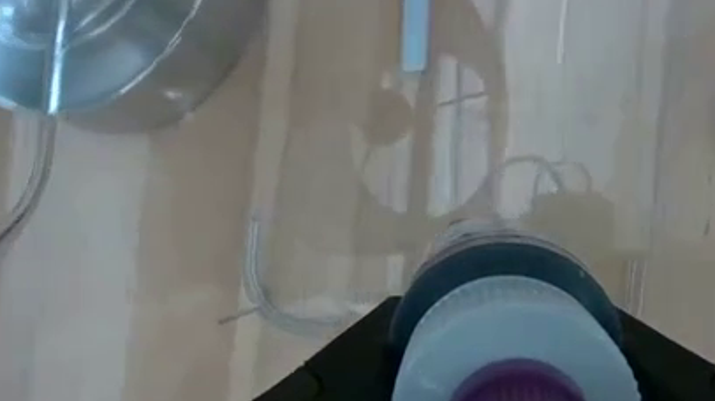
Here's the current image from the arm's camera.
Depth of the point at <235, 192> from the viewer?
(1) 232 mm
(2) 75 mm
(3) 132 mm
(1) 232 mm
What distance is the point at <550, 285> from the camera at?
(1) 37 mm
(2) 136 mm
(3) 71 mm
(3) 71 mm
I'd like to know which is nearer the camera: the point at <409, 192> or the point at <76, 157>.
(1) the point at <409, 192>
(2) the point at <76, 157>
(1) the point at <409, 192>
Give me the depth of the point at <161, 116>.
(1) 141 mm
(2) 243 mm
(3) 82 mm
(2) 243 mm
